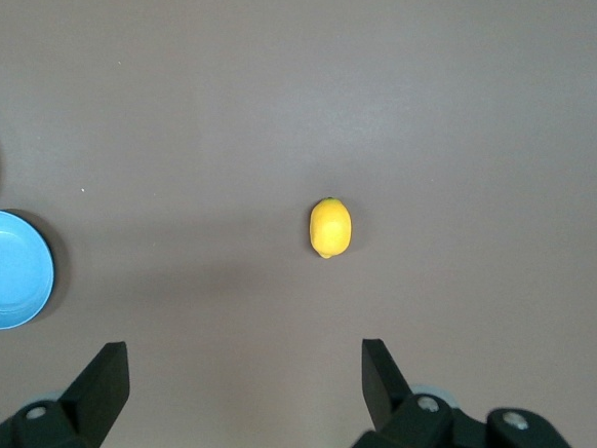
In the left-right direction, the lemon is displaced from the claw by 10.2 cm to the right.
Projected onto the approach axis, the distance from the fingertips to the lemon comes to 41.4 cm.
